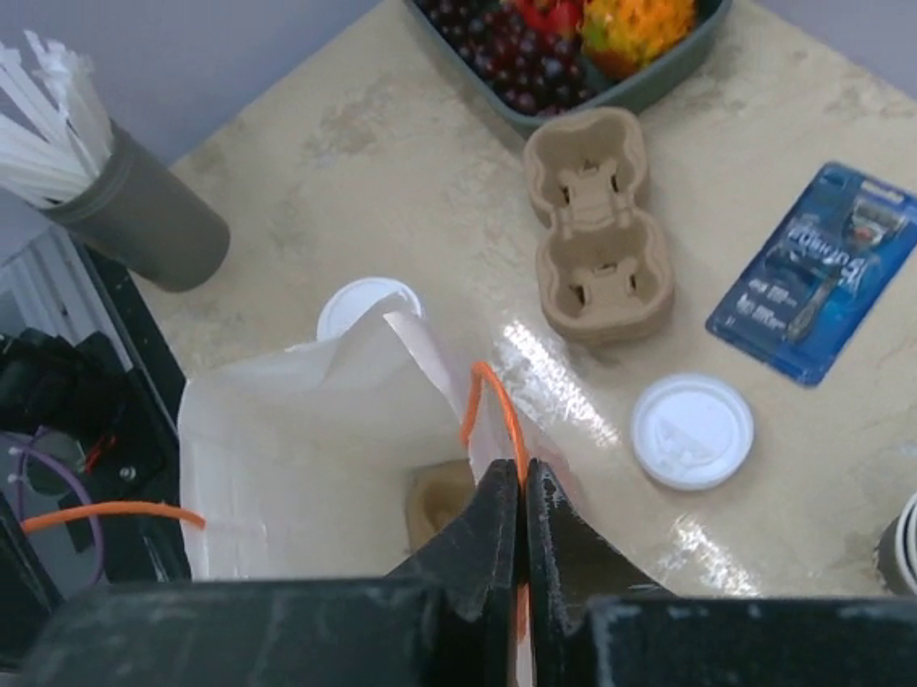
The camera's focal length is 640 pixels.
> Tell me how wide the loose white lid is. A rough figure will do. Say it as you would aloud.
nine centimetres
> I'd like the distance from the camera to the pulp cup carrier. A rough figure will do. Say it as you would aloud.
fifty-two centimetres
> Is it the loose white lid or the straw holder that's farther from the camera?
the straw holder
